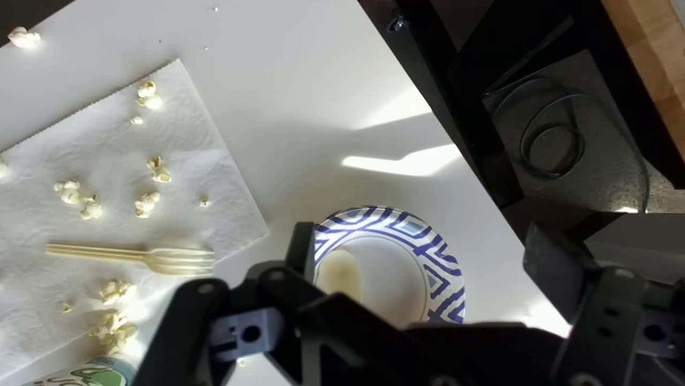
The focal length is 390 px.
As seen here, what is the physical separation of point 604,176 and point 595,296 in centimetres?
117.4

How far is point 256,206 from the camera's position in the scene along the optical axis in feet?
1.157

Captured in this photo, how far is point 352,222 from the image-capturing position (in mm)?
320

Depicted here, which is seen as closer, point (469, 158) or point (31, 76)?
point (31, 76)

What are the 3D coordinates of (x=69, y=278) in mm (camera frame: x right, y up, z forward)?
(-247, -75, 352)

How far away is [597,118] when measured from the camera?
3.545 feet

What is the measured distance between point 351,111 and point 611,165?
1.019 metres

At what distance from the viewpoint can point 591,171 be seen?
3.530 ft

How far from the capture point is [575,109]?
3.550 feet

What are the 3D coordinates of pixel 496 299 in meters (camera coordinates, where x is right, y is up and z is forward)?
(0.134, -0.093, 0.347)

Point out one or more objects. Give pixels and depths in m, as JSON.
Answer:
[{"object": "pale fork", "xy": [176, 261], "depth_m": 0.346}]

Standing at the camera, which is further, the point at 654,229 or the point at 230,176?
the point at 654,229

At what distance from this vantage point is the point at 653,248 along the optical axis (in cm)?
75.6

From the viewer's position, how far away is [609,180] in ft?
3.524

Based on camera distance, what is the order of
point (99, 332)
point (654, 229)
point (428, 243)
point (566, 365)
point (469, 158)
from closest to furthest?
point (566, 365) → point (428, 243) → point (99, 332) → point (654, 229) → point (469, 158)

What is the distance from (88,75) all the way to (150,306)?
219 millimetres

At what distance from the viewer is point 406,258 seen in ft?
1.139

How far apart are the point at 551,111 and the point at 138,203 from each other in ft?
3.537
